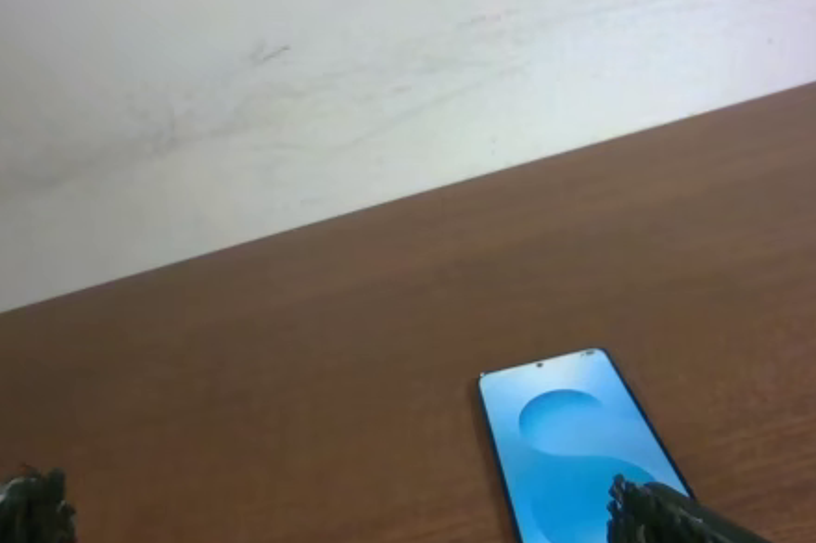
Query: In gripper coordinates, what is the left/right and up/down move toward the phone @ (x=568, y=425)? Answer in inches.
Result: Right 4.4 inches, then down 4.9 inches.
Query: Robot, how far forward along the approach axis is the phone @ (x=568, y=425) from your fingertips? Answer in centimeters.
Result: Roughly 17.9 centimeters.
